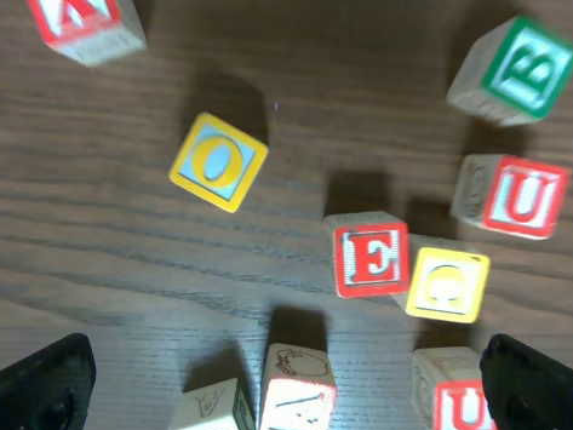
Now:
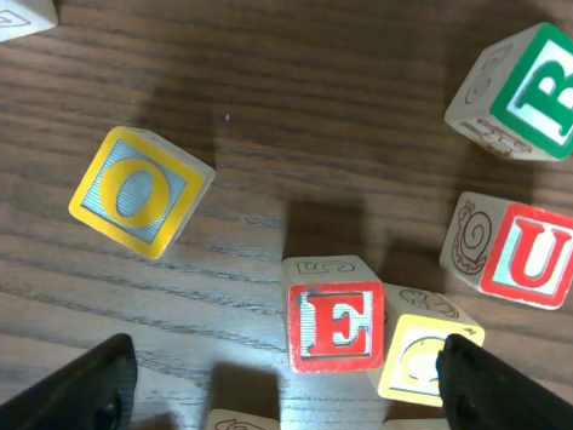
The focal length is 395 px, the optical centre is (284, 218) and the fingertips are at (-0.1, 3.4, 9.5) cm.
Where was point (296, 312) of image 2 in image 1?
[340, 248]
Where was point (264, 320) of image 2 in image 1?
[311, 268]
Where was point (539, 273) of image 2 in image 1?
[529, 210]
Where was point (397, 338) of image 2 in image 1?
[419, 266]
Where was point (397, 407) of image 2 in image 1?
[423, 338]
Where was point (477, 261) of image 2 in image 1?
[479, 204]
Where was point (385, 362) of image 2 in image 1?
[411, 287]
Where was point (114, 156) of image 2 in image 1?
[201, 135]
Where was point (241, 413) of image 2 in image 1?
[295, 346]
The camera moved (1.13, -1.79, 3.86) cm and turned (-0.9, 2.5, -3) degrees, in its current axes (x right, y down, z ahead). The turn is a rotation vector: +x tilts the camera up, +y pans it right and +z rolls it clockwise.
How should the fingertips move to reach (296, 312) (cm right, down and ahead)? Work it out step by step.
Match in image 1: (340, 248)
Lens distortion: small
Without the rotation = (340, 248) rotated by (0.9, -2.5, 3) degrees = (321, 244)
Shift in y = 244 − 312 = -68 px
Pixels from centre = 244 − 218 = 26 px
Depth = (focal length × move down − pixels from centre × move ahead) / shift = (395 × (-1.79) − 26 × 3.86) / (-68) = (-707.05 − 100.36) / (-68) = -807.41 / (-68) = 11.9 cm
Right of the camera = (x − centre x) × depth / focal length = (296 − 284) × 11.9 / 395 = 0.4 cm
Down from the camera = (y − centre y) × depth / focal length = (312 − 218) × 11.9 / 395 = 2.8 cm
Offset = (right, down, depth) − fingertips = (0.4, 2.8, 11.9) − (-0.1, 3.4, 9.5) = (0.5, -0.6, 2.4) cm
Between the fingers? no
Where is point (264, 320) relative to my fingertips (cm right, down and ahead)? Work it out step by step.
Match in image 1: (311, 268)
Lens distortion: small
Without the rotation = (311, 268) rotated by (0.9, -2.5, 3) degrees = (291, 263)
Shift in y = 263 − 320 = -57 px
Pixels from centre = 263 − 218 = 45 px
Depth = (focal length × move down − pixels from centre × move ahead) / shift = (395 × (-1.79) − 45 × 3.86) / (-57) = (-707.05 − 173.7) / (-57) = -880.75 / (-57) = 15.5 cm
Right of the camera = (x − centre x) × depth / focal length = (264 − 284) × 15.5 / 395 = -0.8 cm
Down from the camera = (y − centre y) × depth / focal length = (320 − 218) × 15.5 / 395 = 4.0 cm
Offset = (right, down, depth) − fingertips = (-0.8, 4.0, 15.5) − (-0.1, 3.4, 9.5) = (-0.7, 0.6, 6.0) cm
Between the fingers? no
